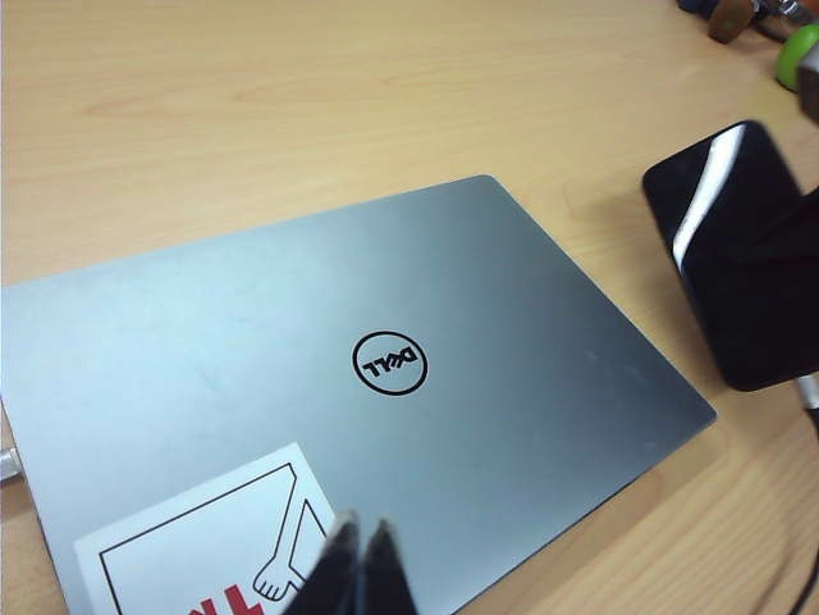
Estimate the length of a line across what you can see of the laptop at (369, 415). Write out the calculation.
Physical size ≈ 32.5 cm
Opposite edges: (33, 494), (654, 349)
Size in the image = √((654 - 33)² + (494 - 349)²) = 638 px
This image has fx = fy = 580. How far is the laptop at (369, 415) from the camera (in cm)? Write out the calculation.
Distance = focal length · physical size / size in the image = 580 · 32.5 / 638 = 29.5 cm
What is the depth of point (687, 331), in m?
0.41
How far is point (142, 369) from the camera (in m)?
0.27
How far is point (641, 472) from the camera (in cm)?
30.2
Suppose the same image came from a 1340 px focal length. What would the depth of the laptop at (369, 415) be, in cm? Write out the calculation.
Distance = focal length · physical size / size in the image = 1340 · 32.5 / 638 = 68.3 cm
